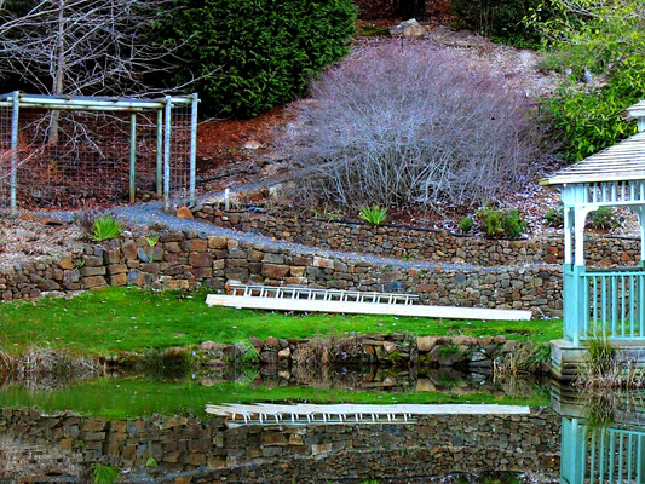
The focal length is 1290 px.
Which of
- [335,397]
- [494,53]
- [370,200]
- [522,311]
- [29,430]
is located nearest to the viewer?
[29,430]

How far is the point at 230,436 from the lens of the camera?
15250mm

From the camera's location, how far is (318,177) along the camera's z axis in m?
28.0

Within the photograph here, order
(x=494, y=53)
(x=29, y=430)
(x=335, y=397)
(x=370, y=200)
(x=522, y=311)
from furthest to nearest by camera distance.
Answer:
(x=494, y=53) → (x=370, y=200) → (x=522, y=311) → (x=335, y=397) → (x=29, y=430)

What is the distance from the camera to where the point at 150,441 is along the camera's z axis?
48.7 ft

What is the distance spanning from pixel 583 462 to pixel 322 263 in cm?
1080

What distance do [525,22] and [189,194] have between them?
1085 cm

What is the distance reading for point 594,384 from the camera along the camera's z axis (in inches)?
716

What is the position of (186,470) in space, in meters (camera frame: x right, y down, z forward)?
(-1.41, 2.37, 13.38)

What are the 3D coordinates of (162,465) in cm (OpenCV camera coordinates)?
(-169, 236, 1358)

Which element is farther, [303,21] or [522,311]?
[303,21]

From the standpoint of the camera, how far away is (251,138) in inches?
1260

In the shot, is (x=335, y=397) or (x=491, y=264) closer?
(x=335, y=397)

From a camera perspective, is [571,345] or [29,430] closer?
[29,430]

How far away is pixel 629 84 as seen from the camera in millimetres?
28286

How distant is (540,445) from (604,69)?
16.4 meters

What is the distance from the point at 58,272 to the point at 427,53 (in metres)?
11.0

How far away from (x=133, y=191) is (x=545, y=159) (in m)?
9.57

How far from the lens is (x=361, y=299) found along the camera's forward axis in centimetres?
2373

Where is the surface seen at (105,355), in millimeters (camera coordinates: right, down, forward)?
(-3323, 1736, 19714)

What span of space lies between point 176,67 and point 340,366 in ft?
43.8

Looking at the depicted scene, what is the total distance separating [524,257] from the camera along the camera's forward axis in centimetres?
2537

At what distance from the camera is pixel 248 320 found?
22.0m
